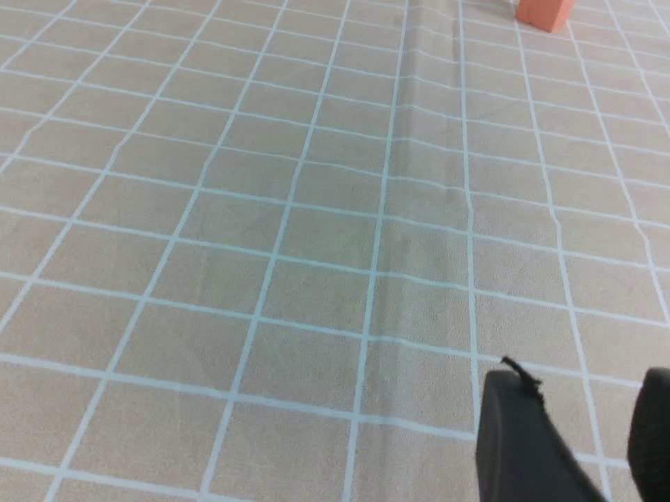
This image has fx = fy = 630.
> If I'm looking through this camera, how far away is point (220, 437), in cm? Number only.
22.9
> Looking at this photo, what's the depth of point (467, 440), in cm? Number only.
24.1
> closer to camera: point (322, 330) or point (607, 185)?
point (322, 330)
> Estimate the distance between the camera and point (144, 464). In cm, please. Number only.
21.9
> Figure out whether point (441, 96) or point (618, 206) is nearer the camera.
point (618, 206)
